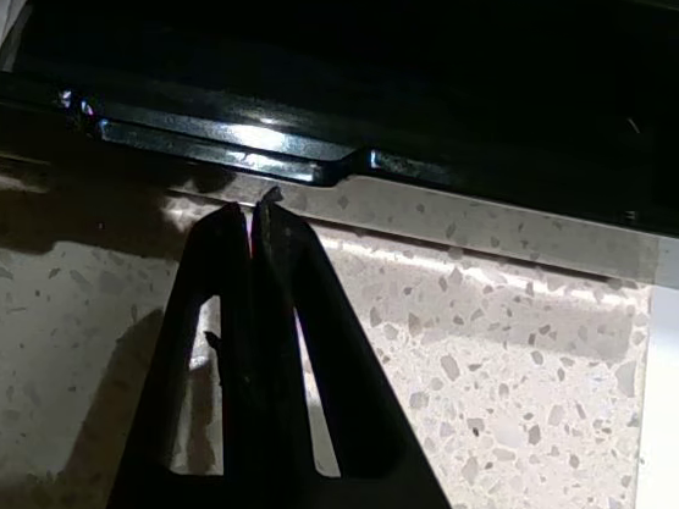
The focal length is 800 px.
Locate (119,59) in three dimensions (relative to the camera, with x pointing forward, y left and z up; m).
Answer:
(0.158, 0.045, 0.040)

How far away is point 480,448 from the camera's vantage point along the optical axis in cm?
18.3

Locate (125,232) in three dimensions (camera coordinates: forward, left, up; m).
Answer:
(0.167, 0.046, 0.005)

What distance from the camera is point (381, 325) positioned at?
179mm

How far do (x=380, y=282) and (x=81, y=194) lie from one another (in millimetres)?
69

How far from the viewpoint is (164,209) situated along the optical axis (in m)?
0.170

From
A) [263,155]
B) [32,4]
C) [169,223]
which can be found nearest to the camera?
[263,155]

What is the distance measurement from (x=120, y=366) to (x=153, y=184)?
1.56 inches

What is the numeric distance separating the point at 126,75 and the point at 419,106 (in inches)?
2.41

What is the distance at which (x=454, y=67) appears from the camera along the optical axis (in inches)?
6.71

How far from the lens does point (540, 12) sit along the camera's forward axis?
133 mm

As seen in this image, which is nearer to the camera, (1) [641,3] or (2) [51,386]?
(1) [641,3]

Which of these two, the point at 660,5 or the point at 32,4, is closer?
the point at 660,5

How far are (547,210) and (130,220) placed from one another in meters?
0.085

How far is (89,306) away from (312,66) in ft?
0.226

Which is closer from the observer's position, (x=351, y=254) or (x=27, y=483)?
(x=27, y=483)

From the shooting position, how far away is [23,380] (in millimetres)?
158

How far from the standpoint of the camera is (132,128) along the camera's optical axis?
4.57 inches

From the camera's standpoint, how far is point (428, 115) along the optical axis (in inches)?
6.87

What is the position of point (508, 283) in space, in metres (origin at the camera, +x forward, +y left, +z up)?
(0.189, -0.037, -0.007)

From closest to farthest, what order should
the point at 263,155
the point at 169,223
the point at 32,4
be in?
1. the point at 263,155
2. the point at 32,4
3. the point at 169,223

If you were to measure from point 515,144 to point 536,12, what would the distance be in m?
0.048

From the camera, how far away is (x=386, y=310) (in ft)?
0.591
